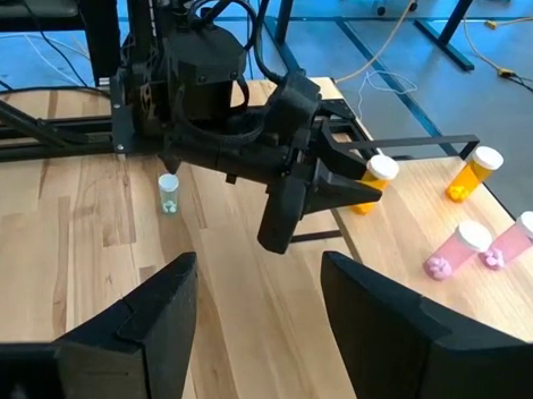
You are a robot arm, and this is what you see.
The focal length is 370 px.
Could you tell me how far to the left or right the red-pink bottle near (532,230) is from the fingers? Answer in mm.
Something like 242mm to the right.
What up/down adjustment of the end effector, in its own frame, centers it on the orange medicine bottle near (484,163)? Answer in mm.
You'd move 35mm down.
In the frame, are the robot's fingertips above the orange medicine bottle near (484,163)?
No.
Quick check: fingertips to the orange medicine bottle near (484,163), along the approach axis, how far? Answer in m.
Something like 0.26m.
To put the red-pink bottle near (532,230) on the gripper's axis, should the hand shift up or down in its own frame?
Go down.
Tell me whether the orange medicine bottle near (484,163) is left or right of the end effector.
Easy: right.
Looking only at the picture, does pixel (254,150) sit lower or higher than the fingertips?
Pixel (254,150) is higher in the picture.
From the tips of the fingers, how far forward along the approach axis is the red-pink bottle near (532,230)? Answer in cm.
About 18cm, forward only.
